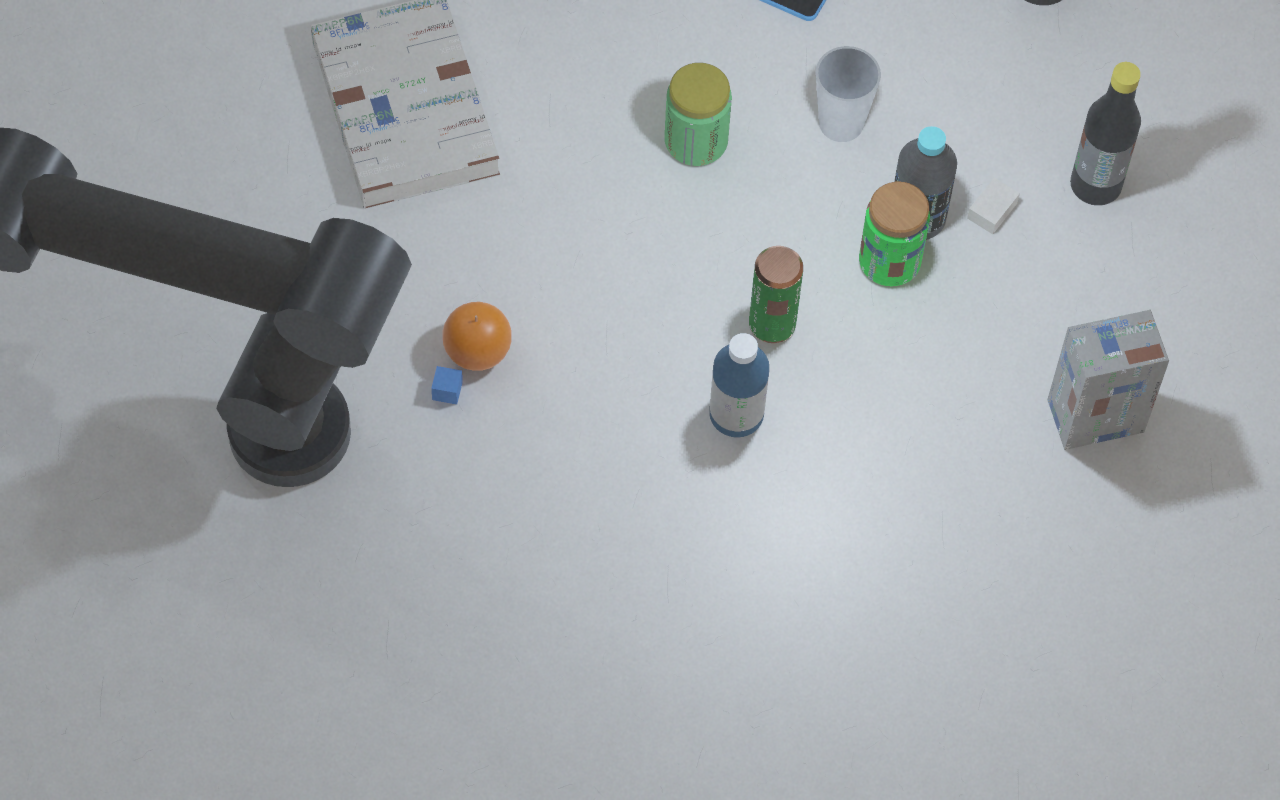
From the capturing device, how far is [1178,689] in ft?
11.540

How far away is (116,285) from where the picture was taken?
3.713m

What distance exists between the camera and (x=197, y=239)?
3.295m

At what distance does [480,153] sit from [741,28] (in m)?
0.360

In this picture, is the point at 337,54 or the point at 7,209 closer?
the point at 7,209

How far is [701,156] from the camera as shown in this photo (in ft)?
12.383

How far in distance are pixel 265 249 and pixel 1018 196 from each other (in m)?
0.941

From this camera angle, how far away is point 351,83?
3.798 meters

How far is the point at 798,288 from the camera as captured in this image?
360.4cm

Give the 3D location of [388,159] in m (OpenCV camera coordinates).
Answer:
(-0.284, -0.272, 3.753)

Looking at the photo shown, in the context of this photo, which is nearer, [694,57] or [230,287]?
[230,287]

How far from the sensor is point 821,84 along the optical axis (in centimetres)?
372.9

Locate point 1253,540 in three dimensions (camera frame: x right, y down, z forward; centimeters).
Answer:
(66.4, 15.2, 359.8)

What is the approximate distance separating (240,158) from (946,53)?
2.715ft

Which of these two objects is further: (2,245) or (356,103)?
(356,103)

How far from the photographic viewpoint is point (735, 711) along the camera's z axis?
11.470 ft

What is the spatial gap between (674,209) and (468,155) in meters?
0.241
